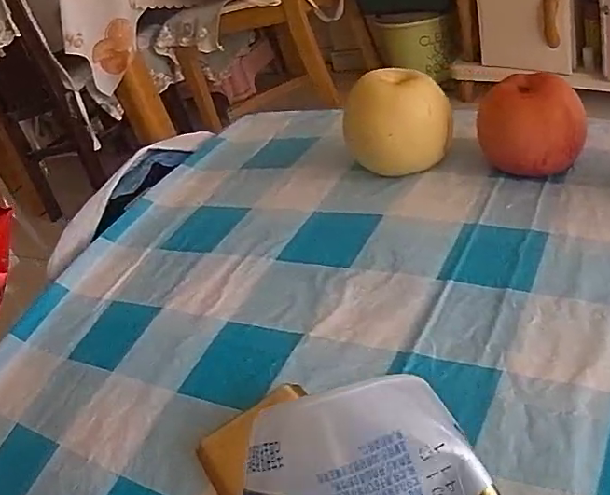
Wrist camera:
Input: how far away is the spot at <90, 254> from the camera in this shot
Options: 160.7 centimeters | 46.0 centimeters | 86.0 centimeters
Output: 46.0 centimeters
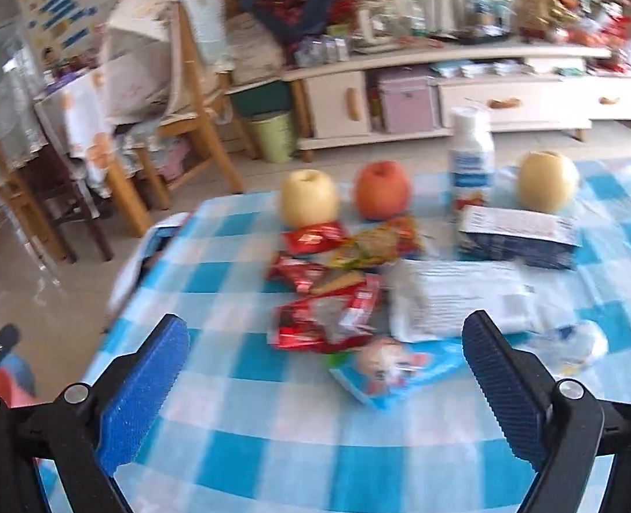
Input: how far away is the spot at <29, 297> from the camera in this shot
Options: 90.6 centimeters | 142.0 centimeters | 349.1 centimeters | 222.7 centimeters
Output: 142.0 centimeters
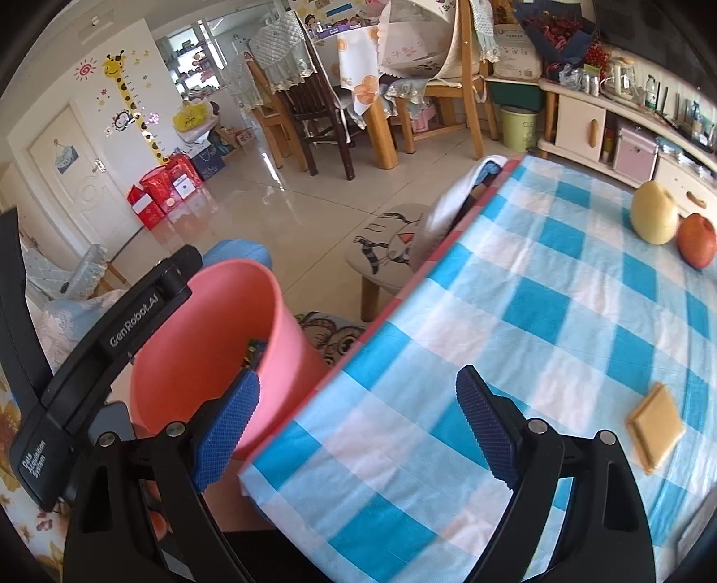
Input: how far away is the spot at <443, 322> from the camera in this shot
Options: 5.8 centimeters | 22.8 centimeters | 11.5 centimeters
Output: 22.8 centimeters
